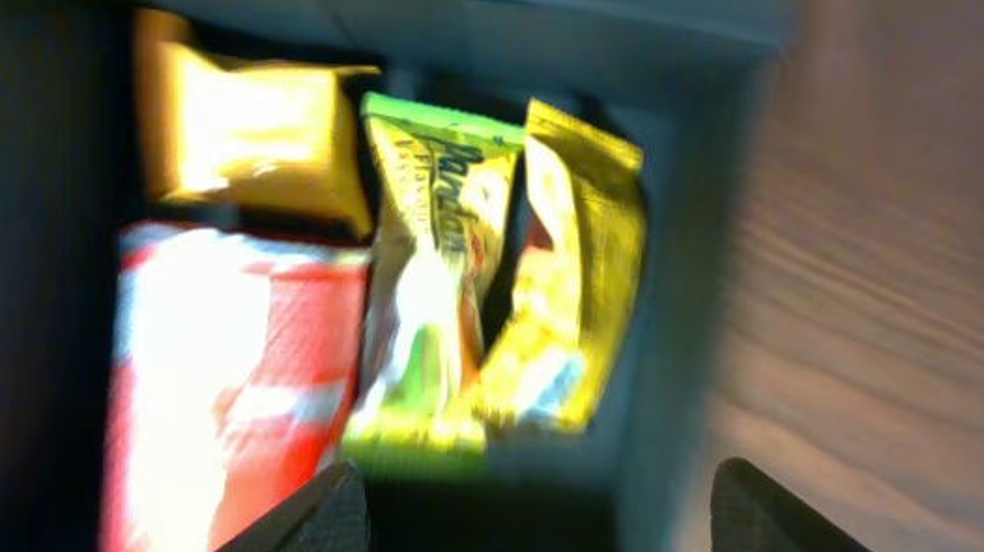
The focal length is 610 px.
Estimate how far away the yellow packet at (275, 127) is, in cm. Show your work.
Real span ≈ 6.8 cm
Edges: (141, 103), (356, 142)
Span in the image = √((356 - 141)² + (142 - 103)²) = 219 px
Distance from the camera = focal length × real span / span in the image = 610 × 6.8 / 219 = 18.9 cm
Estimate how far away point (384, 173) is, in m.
0.190
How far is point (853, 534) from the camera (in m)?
0.249
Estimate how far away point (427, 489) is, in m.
0.233
